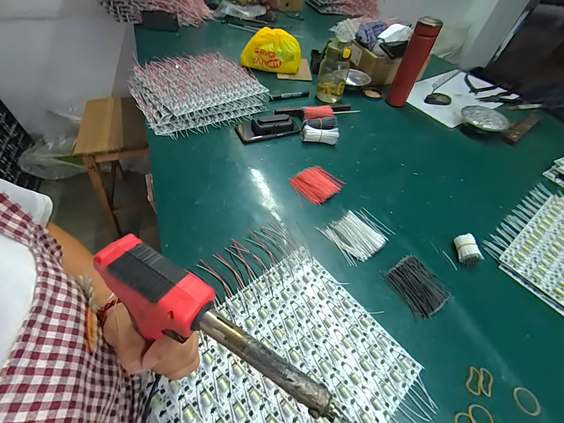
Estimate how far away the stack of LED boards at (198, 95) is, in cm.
72.4
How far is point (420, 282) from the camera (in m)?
0.413
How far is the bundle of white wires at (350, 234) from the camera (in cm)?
47.6
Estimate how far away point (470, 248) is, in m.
0.447
